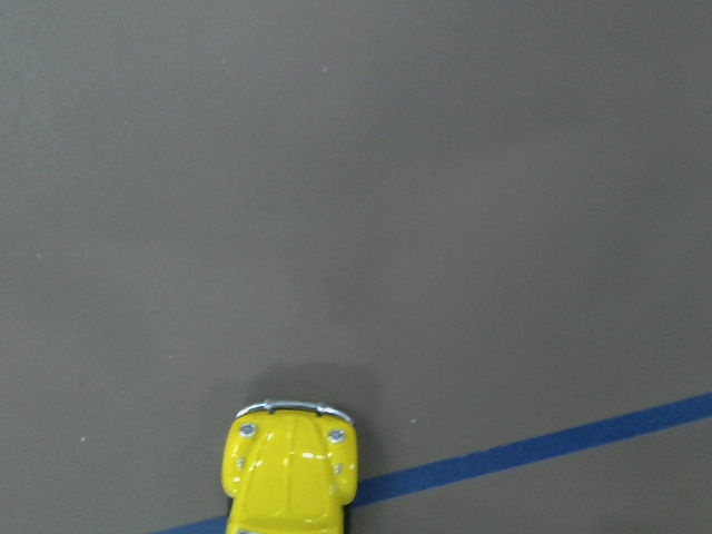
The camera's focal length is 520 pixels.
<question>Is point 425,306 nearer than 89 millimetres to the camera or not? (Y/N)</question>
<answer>N</answer>
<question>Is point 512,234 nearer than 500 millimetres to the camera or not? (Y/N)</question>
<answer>Y</answer>
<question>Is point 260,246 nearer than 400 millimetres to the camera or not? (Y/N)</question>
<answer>Y</answer>
